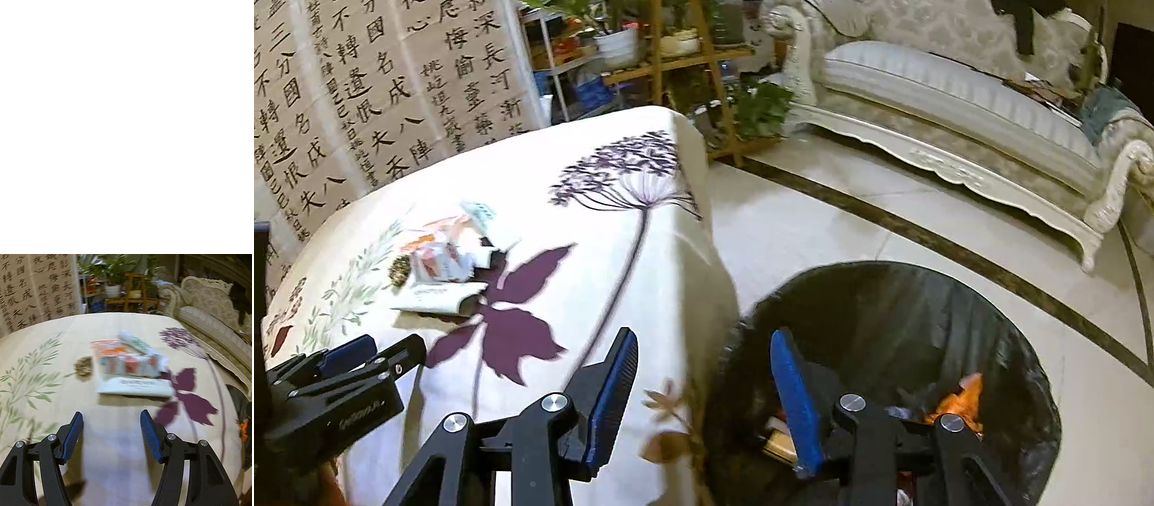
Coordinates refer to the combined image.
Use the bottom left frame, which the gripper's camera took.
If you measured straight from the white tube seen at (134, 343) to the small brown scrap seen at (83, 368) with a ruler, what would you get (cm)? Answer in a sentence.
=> The distance from the white tube seen at (134, 343) to the small brown scrap seen at (83, 368) is 9.5 cm.
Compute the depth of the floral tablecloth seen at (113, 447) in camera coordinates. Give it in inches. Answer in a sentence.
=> In this image, the depth of the floral tablecloth seen at (113, 447) is roughly 4.1 in.
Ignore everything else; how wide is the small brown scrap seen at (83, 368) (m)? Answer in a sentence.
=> Side to side, the width of the small brown scrap seen at (83, 368) is about 0.024 m.
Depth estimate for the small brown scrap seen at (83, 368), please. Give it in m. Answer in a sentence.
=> The small brown scrap seen at (83, 368) is at a depth of 0.155 m.
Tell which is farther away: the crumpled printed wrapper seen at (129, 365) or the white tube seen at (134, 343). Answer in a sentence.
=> Between the crumpled printed wrapper seen at (129, 365) and the white tube seen at (134, 343), the more distant from the lens is the white tube.
